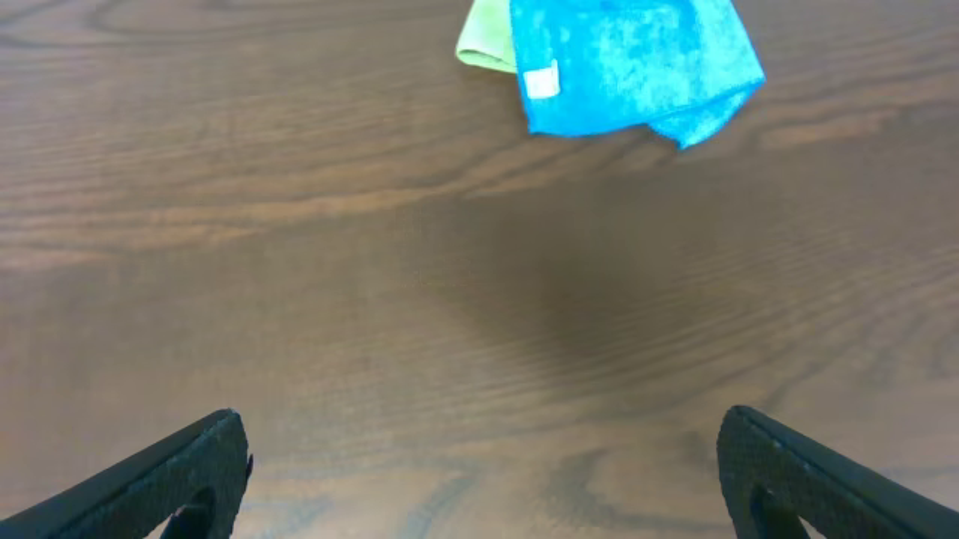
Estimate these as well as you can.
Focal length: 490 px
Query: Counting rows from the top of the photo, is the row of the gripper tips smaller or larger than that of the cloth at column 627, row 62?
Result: Larger
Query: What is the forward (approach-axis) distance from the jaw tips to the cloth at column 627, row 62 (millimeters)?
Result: 318 millimeters
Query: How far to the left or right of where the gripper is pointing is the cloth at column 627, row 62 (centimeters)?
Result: Right by 11.0 centimeters
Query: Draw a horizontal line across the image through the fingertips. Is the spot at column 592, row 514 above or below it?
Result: Below
